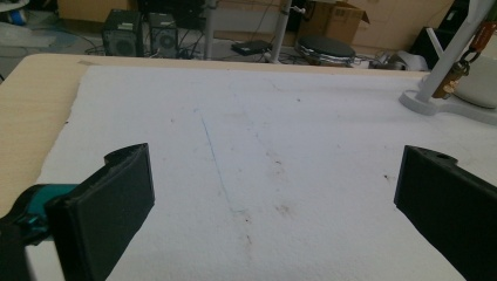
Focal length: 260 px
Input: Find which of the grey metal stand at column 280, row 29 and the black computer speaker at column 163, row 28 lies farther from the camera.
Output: Farther: the grey metal stand
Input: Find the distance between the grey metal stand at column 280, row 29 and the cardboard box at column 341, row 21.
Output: roughly 553mm
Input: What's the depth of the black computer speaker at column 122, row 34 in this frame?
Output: Its depth is about 1289mm.
